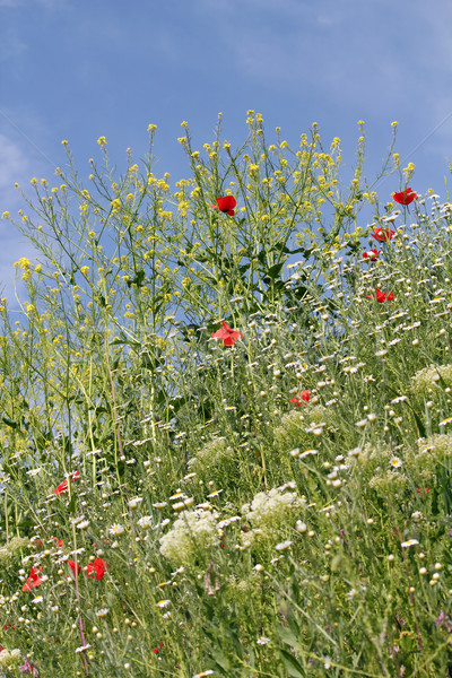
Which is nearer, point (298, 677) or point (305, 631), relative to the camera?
point (298, 677)

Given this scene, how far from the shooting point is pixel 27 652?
108 inches

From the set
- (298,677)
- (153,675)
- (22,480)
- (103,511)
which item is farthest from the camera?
(22,480)

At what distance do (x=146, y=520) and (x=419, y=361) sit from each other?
1.81m

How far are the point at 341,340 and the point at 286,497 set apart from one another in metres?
2.13

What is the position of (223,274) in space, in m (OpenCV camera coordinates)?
(-0.02, -0.50, 4.95)

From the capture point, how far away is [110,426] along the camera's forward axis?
4.50m

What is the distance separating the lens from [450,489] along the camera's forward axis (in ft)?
6.79

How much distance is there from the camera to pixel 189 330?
182 inches

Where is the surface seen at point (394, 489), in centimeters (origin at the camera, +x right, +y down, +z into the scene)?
(53, 47, 204)

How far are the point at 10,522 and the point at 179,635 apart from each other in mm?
3129

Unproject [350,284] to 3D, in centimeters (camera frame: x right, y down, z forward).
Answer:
(91, -40, 474)

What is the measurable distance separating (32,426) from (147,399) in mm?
1137

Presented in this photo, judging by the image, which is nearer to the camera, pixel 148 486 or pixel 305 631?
pixel 305 631

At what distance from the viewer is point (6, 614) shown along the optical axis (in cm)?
300

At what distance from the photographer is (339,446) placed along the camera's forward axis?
256cm

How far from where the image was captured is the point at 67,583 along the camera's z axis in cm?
273

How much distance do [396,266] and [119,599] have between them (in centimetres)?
274

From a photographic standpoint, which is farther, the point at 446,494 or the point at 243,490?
the point at 243,490

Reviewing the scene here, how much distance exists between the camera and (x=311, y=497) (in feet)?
8.31

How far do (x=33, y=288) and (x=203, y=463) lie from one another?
2359mm

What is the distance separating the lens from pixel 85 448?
14.3 feet

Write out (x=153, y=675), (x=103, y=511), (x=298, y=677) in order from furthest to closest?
1. (x=103, y=511)
2. (x=153, y=675)
3. (x=298, y=677)
